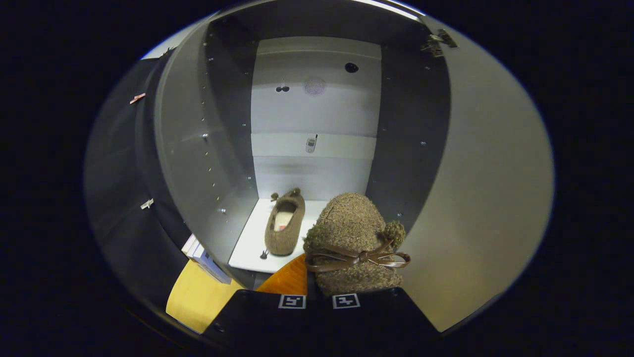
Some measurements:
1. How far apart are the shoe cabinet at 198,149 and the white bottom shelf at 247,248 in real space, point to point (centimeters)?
A string stretched from the shoe cabinet at 198,149 to the white bottom shelf at 247,248 would measure 25.1cm.
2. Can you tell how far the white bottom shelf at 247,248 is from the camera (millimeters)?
The distance between the lens and the white bottom shelf at 247,248 is 305mm.
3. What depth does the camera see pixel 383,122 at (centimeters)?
The z-distance from the camera to pixel 383,122 is 35.9cm.
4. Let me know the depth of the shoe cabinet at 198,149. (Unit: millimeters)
The shoe cabinet at 198,149 appears at a camera distance of 191mm.
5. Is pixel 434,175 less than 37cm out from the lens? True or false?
True
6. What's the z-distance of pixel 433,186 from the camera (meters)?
Pixel 433,186 is at a depth of 0.189m.
